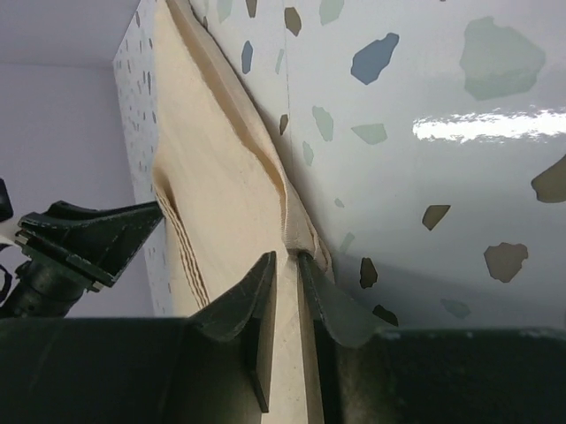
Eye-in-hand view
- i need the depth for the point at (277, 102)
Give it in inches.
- 6.0 in
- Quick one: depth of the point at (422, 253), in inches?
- 3.9 in
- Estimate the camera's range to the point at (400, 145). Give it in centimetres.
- 9.9 cm
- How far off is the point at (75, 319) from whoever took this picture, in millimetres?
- 34 mm
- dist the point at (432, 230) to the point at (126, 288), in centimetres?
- 77.6 cm
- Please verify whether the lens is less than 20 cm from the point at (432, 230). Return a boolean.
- true
